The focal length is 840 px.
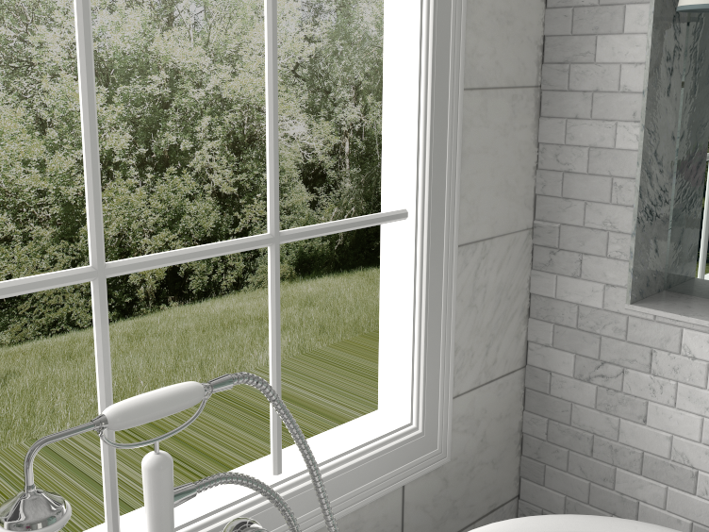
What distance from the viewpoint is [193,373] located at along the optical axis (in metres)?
7.94

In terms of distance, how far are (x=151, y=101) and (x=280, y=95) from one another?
147cm

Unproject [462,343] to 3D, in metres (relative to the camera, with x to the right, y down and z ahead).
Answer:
(0.27, 0.19, 2.08)

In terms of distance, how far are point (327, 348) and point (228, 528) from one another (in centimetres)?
773

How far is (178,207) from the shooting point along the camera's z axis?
749 centimetres

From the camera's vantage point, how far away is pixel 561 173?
84.3 inches

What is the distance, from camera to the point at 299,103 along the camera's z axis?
8315 millimetres

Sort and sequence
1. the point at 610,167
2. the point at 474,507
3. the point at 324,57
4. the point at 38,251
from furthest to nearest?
the point at 324,57 > the point at 38,251 > the point at 474,507 > the point at 610,167

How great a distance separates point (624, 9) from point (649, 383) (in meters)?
0.89

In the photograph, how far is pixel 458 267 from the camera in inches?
79.4

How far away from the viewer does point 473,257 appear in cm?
206

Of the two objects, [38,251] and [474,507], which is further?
[38,251]

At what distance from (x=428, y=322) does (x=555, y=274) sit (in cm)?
44

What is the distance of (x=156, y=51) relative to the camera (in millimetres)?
7046

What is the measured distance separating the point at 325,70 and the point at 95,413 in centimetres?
404

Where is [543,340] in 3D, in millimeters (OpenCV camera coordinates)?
(503, 199, 2264)

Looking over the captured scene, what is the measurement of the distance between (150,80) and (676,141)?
570 centimetres

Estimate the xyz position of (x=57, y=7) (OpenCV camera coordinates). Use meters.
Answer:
(-2.31, -2.02, 6.35)

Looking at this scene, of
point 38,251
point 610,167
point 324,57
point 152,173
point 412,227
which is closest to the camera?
point 412,227

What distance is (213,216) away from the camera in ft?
25.6

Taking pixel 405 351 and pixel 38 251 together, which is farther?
pixel 38 251

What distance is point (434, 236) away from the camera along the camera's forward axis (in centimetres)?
193

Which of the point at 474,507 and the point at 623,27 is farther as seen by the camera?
the point at 474,507
